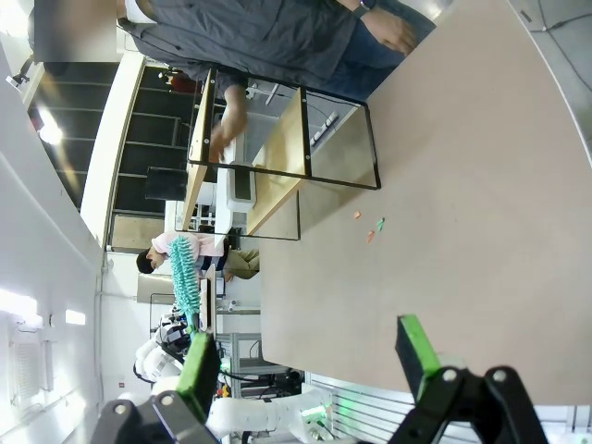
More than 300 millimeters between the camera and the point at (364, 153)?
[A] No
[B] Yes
[B] Yes
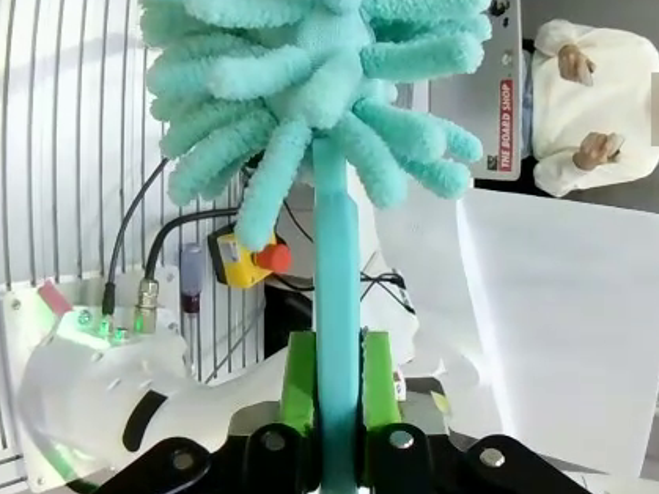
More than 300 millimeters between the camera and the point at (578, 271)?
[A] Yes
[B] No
[A] Yes
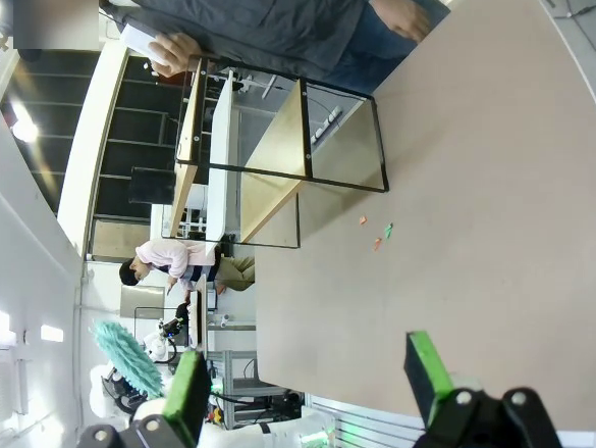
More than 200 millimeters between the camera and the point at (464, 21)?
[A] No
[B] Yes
[B] Yes
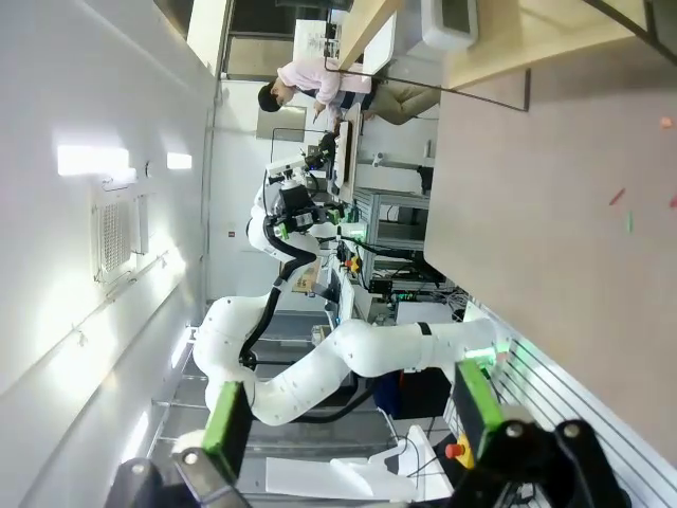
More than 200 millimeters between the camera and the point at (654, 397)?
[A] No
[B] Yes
[B] Yes
